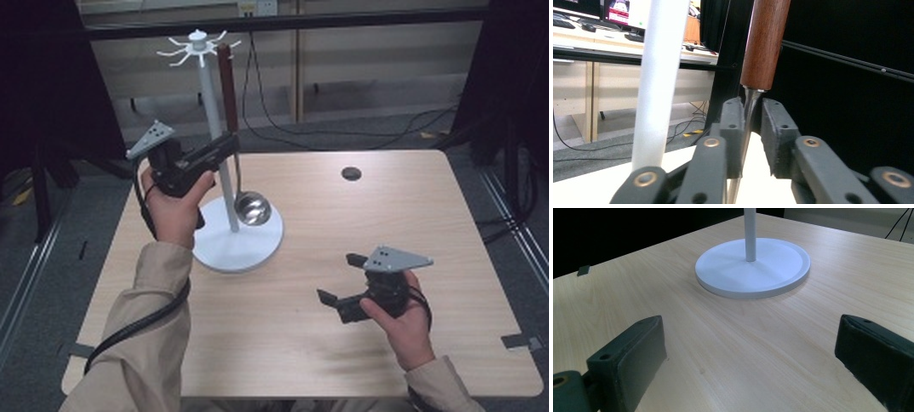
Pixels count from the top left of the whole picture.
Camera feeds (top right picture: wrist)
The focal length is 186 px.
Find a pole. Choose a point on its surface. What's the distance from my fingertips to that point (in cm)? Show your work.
Where the fingertips would meet: pixel (749, 114), depth ≈ 11.4 cm
Pole: pixel (658, 85), depth ≈ 9.5 cm
Ahead = object depth - fingertip depth = 9.5 - 11.4 = -1.9 cm
Right of the fingertips ≈ -4.8 cm
Down from the fingertips ≈ -1.6 cm
Total distance = sqrt(ahead^2 + right^2 + down^2) = sqrt((-1.9)^2 + (-4.8)^2 + (-1.6)^2) = 5.4 cm
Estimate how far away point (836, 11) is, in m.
1.078
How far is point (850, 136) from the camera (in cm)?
109.1
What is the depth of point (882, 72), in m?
0.968
